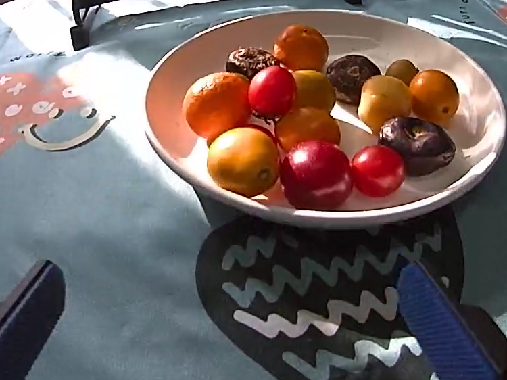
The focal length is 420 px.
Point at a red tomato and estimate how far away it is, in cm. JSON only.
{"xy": [378, 168], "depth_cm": 21.4}
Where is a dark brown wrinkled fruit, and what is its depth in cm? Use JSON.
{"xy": [426, 149], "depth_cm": 22.2}
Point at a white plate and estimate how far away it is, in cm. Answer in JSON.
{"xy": [479, 125], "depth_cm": 25.1}
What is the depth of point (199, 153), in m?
0.270
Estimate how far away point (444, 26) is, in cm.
39.5
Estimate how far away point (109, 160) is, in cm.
28.7
